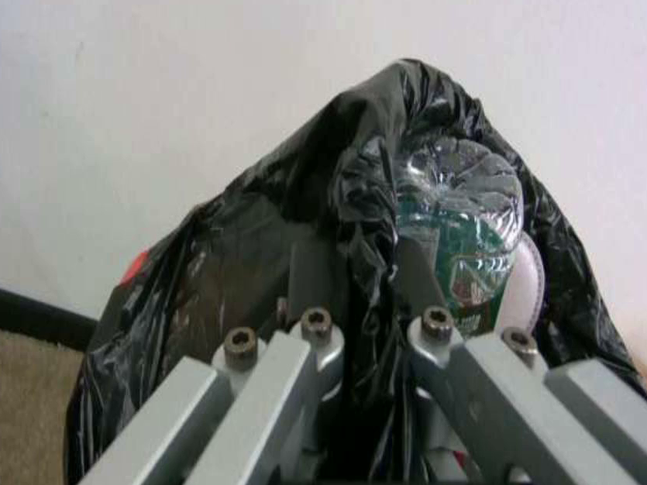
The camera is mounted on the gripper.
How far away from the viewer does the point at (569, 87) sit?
0.454 metres.
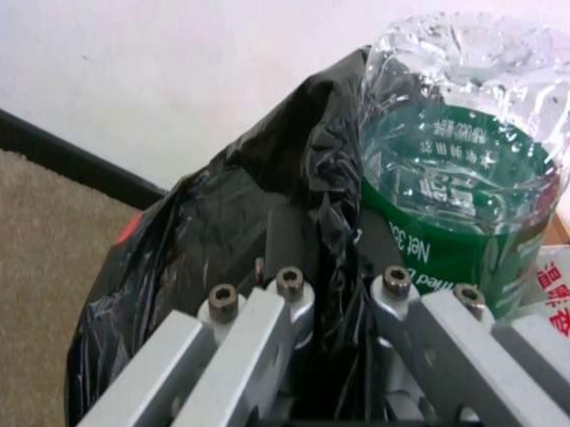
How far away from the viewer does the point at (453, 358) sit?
0.072 metres.
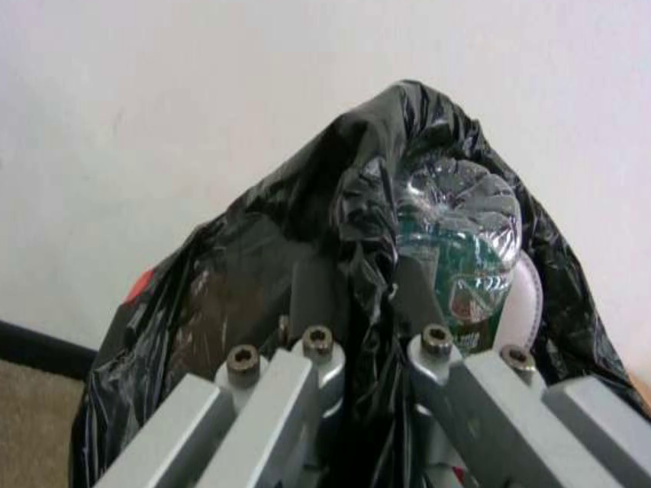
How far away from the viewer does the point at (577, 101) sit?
0.456 metres.
